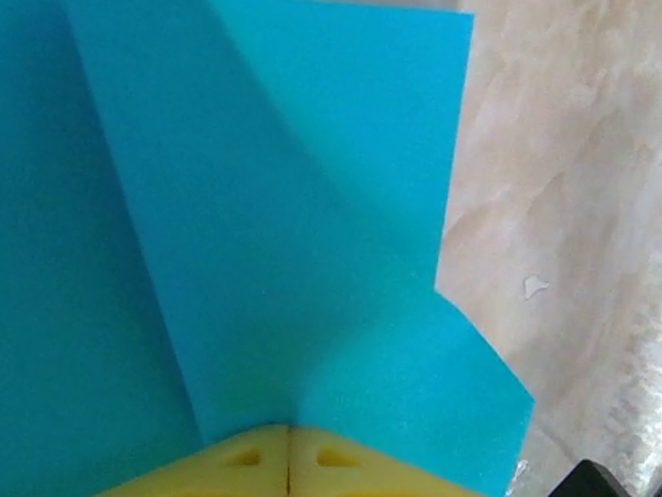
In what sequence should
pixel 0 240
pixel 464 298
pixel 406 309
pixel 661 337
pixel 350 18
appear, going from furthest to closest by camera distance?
pixel 661 337, pixel 464 298, pixel 406 309, pixel 350 18, pixel 0 240

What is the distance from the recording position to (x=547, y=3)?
133 mm

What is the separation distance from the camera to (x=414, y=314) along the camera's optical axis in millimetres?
111

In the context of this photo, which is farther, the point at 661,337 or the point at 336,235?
the point at 661,337

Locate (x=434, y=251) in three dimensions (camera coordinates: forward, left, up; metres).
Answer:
(0.125, -0.020, -0.001)

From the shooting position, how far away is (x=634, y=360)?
280 mm

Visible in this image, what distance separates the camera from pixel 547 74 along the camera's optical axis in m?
0.142

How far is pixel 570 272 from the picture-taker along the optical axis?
0.190 metres

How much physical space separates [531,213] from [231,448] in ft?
0.339

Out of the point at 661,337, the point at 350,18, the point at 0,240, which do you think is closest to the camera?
the point at 0,240

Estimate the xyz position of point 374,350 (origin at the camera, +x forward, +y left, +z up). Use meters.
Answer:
(0.106, -0.007, -0.017)

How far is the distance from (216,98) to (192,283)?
0.077 ft

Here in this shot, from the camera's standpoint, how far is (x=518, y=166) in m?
0.145

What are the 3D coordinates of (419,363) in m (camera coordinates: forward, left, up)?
(0.116, -0.016, -0.021)

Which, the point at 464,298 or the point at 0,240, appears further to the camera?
the point at 464,298

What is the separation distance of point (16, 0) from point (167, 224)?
0.095ft

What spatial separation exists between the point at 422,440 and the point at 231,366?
0.053m

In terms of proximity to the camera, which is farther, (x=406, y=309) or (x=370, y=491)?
(x=406, y=309)

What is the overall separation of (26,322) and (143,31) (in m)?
0.034

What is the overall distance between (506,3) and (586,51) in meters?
0.043

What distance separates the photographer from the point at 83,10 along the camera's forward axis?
5.9cm

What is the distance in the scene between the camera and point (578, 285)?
198mm

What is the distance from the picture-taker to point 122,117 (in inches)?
2.56
